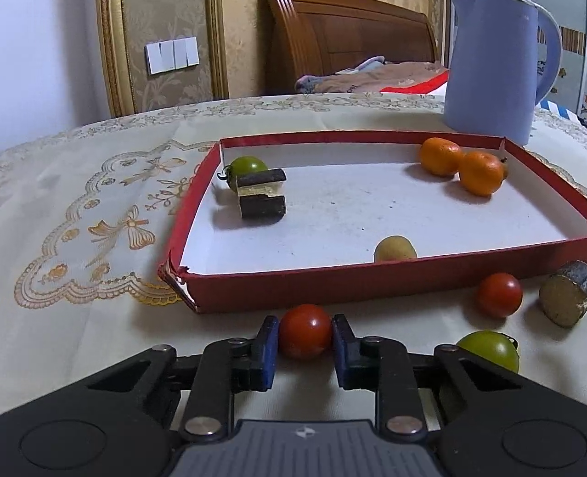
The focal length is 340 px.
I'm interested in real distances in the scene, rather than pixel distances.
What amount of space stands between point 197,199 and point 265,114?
327 mm

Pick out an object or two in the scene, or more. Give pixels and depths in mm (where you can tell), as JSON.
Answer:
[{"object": "red tray", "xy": [352, 278], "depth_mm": 170}, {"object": "green fruit", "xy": [245, 167], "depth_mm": 266}, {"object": "green tomato", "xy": [490, 350]}, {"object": "bench", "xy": [55, 258], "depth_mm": 230}, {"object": "small yellowish fruit", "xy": [395, 249], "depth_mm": 187}, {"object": "red tomato", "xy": [306, 329], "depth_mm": 140}]

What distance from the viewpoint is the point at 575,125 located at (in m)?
0.598

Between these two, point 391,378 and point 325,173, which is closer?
point 391,378

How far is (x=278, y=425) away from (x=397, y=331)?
12.3 centimetres

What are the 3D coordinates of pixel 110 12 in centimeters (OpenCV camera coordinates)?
(-47.0, -57.6, 64.2)

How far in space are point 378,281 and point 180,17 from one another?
100.9 centimetres

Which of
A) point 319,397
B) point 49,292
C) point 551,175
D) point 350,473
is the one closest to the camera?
point 350,473

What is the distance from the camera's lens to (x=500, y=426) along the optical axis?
0.052 m

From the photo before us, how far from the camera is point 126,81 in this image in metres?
0.771

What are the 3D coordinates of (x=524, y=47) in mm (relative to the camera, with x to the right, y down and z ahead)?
(329, -277, 353)

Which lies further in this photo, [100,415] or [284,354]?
[284,354]

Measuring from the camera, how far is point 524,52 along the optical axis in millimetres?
357

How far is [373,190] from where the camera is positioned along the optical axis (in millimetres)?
295

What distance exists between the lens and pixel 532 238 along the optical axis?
0.753 feet

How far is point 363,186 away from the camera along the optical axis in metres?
0.300

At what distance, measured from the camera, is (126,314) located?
183 millimetres

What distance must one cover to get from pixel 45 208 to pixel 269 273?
29.8 centimetres
